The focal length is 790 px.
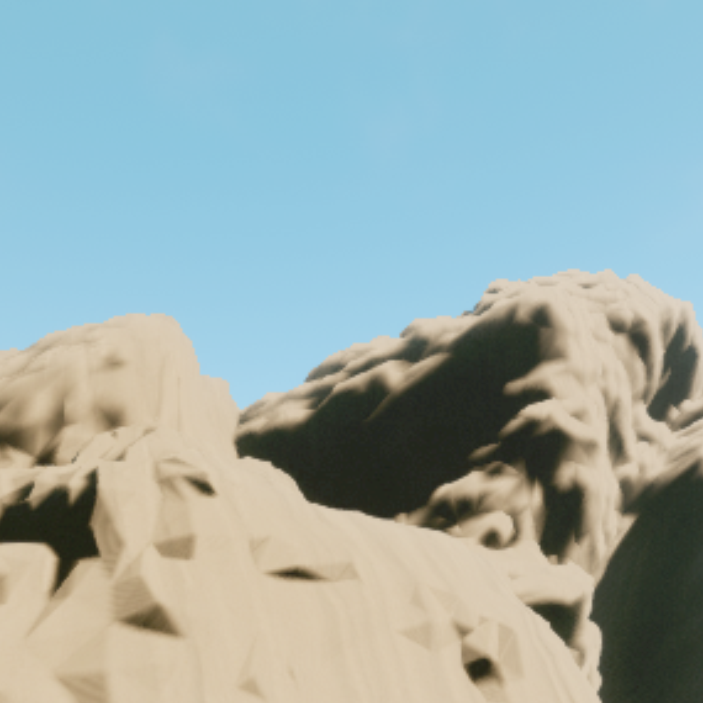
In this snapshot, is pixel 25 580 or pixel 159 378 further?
pixel 159 378

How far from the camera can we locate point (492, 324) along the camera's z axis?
35026mm

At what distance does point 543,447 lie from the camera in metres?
31.3

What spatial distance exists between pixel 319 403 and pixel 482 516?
34.3 feet

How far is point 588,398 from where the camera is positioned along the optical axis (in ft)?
108

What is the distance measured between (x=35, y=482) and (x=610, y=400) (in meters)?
26.2

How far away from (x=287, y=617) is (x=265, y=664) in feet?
4.30

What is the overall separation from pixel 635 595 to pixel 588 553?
6.96 meters

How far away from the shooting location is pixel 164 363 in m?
25.5

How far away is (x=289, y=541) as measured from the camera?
585 inches

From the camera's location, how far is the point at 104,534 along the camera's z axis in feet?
49.3

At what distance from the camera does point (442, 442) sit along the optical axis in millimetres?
32225

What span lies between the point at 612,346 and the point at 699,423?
22.4ft

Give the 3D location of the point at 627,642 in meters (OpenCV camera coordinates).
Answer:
(13.83, 14.56, 36.19)

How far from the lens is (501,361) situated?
112ft

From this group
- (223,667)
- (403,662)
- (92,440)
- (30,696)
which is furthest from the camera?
(92,440)

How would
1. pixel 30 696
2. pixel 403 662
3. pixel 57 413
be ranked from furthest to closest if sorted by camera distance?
pixel 57 413, pixel 403 662, pixel 30 696

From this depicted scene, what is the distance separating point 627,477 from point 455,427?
9.78 metres

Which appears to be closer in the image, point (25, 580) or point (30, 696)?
point (30, 696)

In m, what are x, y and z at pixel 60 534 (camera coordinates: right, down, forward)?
(-5.57, 3.69, 16.06)

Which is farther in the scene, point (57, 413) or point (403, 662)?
point (57, 413)

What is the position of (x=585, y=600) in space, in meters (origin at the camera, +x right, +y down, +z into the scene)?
(7.55, 8.03, 23.71)

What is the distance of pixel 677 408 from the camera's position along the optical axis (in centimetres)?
4279
